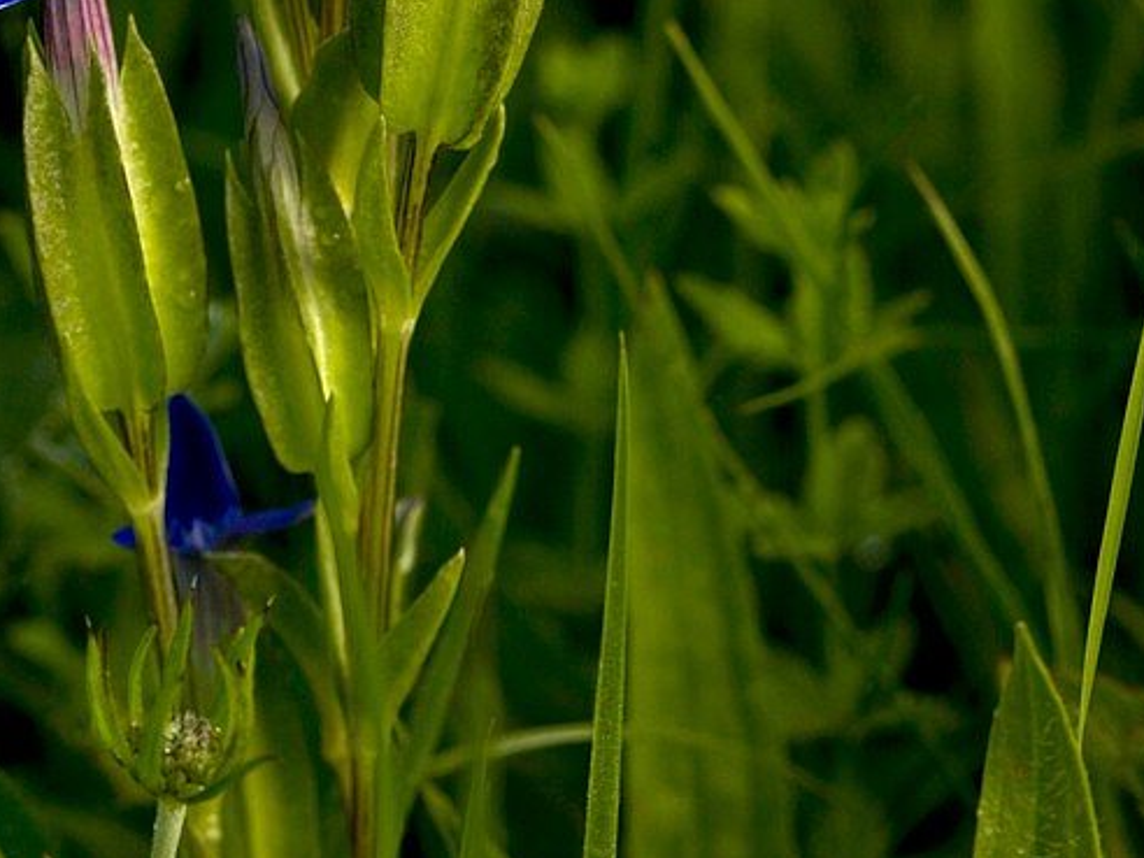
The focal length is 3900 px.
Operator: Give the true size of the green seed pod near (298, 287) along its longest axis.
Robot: Roughly 0.024 m at its longest.
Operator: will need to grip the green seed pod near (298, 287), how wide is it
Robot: Something like 0.007 m.
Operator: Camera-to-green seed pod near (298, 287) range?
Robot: Looks like 0.206 m.
